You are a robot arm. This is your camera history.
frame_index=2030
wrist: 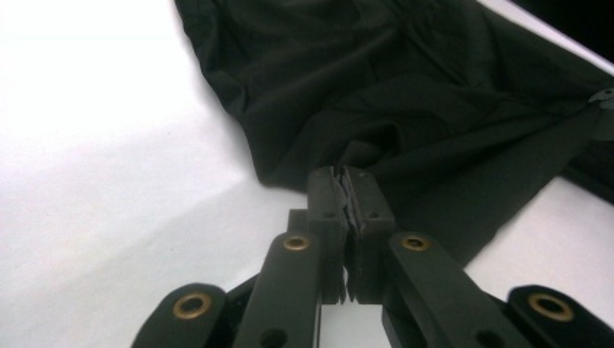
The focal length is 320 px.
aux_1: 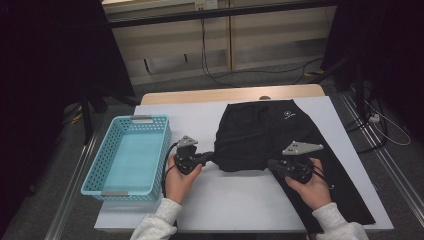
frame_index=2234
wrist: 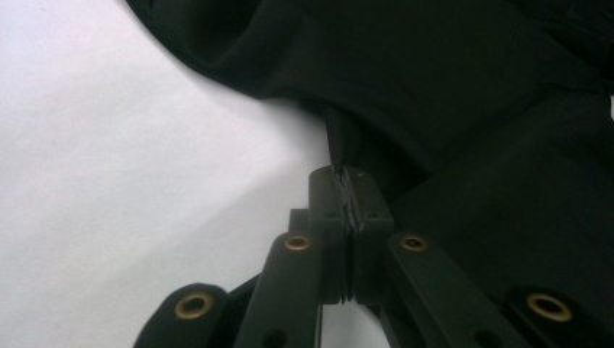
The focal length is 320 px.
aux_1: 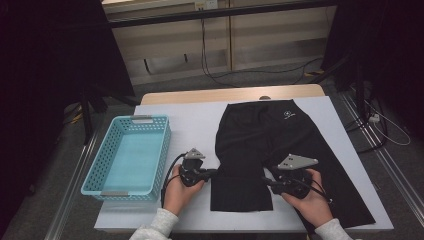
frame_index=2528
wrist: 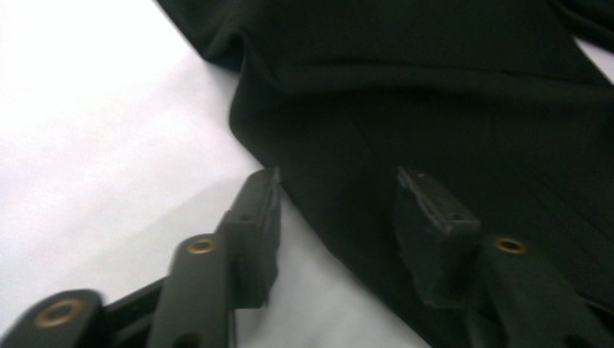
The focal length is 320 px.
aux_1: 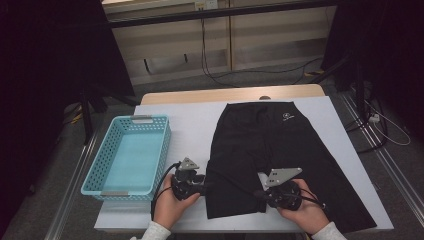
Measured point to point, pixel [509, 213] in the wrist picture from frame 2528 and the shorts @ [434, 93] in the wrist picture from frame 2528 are 0.064 m apart.
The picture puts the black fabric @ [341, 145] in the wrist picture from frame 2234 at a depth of 0.109 m.
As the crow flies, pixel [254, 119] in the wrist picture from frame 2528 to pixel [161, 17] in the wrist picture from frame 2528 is 0.075 m.
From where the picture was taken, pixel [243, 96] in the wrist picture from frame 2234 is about 0.121 m away.
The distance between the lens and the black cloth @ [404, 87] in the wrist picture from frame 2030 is 0.212 m.
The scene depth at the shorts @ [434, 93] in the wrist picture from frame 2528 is 0.150 m.
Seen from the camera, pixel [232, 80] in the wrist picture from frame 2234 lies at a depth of 0.117 m.
